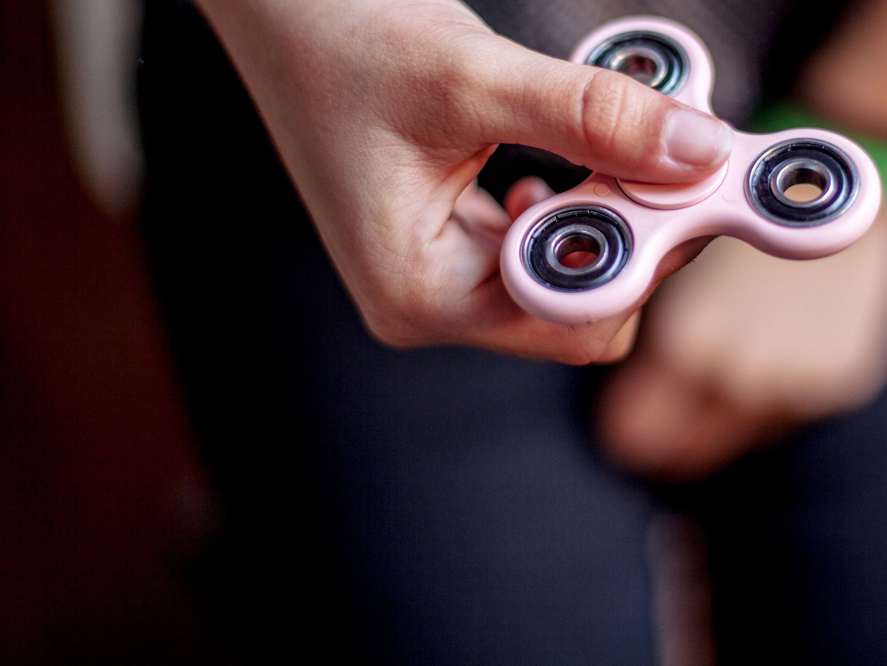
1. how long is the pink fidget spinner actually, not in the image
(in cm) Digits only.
6.8
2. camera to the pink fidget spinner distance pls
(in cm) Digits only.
22.1
